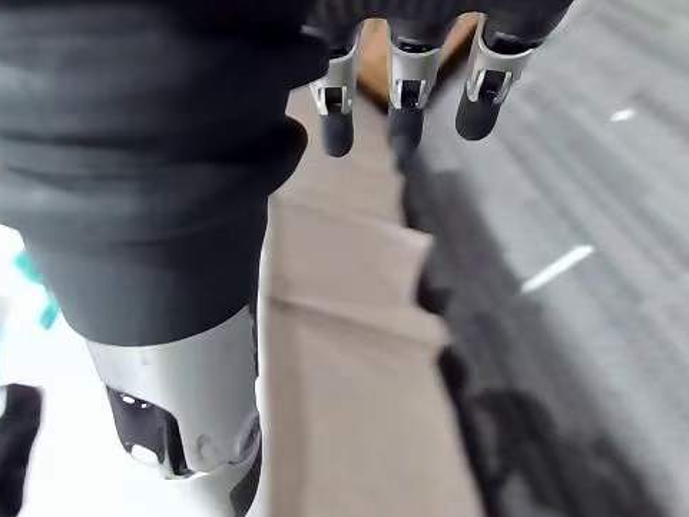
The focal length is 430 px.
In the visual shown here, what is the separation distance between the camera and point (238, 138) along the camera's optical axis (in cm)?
5.7

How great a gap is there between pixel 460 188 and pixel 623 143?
0.32 metres

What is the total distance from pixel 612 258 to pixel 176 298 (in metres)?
0.73

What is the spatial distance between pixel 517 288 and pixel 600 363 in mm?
180

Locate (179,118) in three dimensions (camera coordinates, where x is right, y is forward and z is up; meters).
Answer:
(-0.020, 0.051, 0.017)

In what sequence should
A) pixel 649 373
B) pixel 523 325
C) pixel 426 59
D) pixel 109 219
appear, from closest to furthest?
pixel 109 219, pixel 426 59, pixel 649 373, pixel 523 325

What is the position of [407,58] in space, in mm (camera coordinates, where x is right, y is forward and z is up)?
(23, 158, 74)

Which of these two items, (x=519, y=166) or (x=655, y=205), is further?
(x=519, y=166)

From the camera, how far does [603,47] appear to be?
0.81 metres

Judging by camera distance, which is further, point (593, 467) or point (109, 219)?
point (593, 467)

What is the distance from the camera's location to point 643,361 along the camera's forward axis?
574mm

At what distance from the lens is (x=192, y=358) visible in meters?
0.07

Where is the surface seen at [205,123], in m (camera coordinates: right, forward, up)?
(-0.017, 0.052, 0.017)

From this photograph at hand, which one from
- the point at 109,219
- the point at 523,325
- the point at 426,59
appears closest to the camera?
the point at 109,219

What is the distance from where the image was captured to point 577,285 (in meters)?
0.68

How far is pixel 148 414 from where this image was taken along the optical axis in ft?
0.23

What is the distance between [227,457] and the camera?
0.08m

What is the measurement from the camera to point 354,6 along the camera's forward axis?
8.1 cm

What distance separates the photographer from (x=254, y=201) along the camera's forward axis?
0.07 m

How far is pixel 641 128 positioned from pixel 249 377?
0.83 m

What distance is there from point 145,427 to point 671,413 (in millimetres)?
648

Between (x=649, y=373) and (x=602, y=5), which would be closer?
(x=649, y=373)
